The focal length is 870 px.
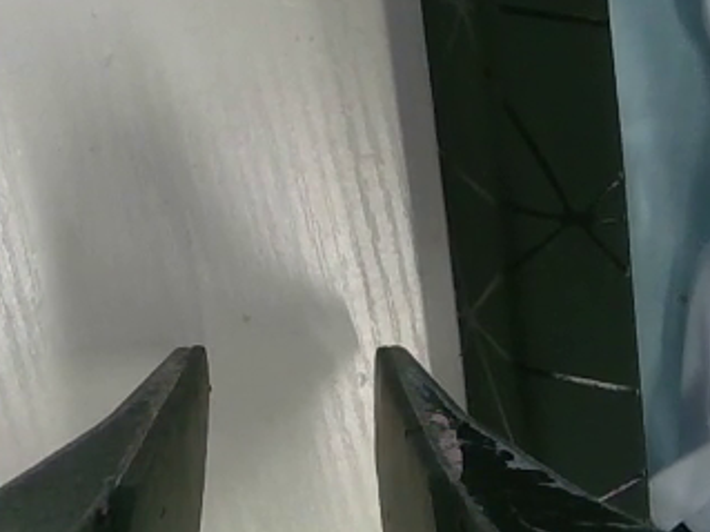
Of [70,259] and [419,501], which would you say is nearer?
[419,501]

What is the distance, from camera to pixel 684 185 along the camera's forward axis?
171 millimetres

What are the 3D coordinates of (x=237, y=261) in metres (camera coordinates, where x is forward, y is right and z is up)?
(0.152, -0.021, 0.001)

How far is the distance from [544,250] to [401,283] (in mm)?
31

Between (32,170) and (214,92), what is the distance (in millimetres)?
33

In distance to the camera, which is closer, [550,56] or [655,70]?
[550,56]

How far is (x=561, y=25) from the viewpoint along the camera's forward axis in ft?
0.414

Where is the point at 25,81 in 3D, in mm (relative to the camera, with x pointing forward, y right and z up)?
(137, -53, 30)

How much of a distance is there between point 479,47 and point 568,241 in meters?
0.034

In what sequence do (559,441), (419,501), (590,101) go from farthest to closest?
1. (559,441)
2. (590,101)
3. (419,501)

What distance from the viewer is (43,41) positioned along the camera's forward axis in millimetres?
136

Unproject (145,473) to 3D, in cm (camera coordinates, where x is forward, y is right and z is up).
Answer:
(9.0, -2.2, -2.2)

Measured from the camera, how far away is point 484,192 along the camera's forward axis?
147mm

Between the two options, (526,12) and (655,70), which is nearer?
(526,12)

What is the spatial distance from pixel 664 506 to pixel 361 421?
55mm

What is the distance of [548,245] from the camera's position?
13.9 cm

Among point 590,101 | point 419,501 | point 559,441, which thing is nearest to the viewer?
point 419,501

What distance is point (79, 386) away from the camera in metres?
0.148

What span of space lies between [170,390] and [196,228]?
40 millimetres

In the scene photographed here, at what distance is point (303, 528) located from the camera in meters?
0.165

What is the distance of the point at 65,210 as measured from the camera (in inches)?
5.60

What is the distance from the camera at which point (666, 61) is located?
0.542 feet

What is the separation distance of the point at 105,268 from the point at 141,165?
0.018 metres
